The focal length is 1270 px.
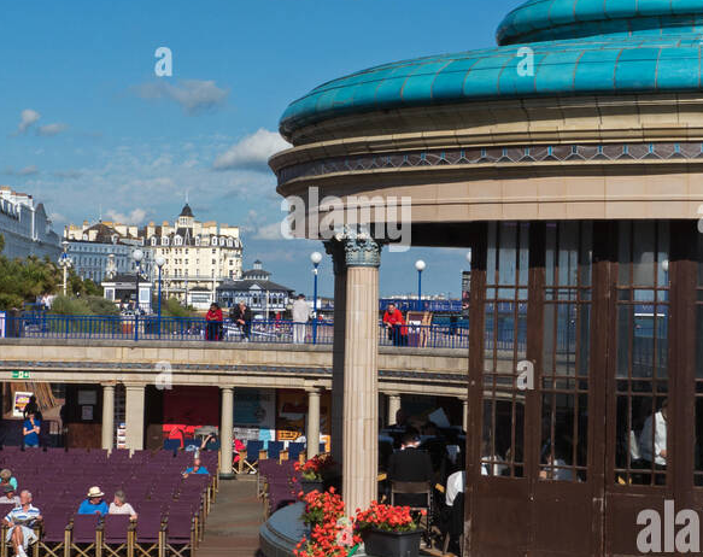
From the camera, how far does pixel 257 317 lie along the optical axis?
58.3 metres

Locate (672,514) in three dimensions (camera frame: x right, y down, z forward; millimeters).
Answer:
(3320, 2440, 13122)

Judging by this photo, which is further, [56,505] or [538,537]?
[56,505]

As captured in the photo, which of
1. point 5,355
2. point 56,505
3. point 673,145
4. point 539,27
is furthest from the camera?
point 5,355

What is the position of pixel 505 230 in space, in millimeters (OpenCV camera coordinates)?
(1738, -537, 14264)

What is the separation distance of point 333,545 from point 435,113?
5.00 metres

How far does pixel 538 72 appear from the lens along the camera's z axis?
43.4 feet

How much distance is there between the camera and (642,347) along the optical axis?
43.8 feet

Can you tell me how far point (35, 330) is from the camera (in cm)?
4249

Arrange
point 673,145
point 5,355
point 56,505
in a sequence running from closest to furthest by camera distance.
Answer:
point 673,145
point 56,505
point 5,355

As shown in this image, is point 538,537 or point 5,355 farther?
point 5,355

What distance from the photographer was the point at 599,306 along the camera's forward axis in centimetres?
1355

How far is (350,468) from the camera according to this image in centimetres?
1499

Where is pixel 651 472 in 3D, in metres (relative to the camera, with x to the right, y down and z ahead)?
(3.15, 2.03, 13.28)

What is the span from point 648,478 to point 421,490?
122 inches

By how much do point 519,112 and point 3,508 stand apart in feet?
55.3

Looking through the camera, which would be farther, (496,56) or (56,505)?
(56,505)

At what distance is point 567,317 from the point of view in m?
13.7

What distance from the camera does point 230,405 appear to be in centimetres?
4071

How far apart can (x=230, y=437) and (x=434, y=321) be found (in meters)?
7.72

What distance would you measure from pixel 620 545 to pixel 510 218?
3.66 metres

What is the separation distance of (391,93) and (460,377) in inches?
897

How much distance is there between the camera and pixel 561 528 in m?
13.6
